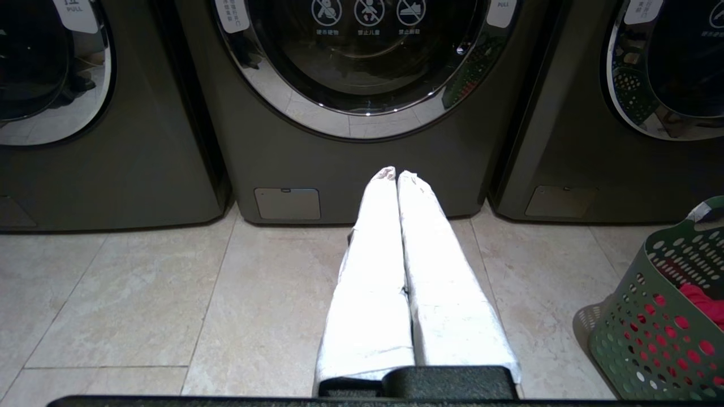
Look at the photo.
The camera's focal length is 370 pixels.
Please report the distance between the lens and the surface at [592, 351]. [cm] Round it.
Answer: Close to 76 centimeters.
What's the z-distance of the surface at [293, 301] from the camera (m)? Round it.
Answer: Somewhere near 0.87 meters.
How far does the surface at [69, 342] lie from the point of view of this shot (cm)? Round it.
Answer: Roughly 79 centimeters from the viewpoint.
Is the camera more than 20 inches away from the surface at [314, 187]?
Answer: yes
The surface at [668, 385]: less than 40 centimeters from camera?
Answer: no
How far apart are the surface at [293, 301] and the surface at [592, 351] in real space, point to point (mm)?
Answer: Estimated: 648 millimeters.
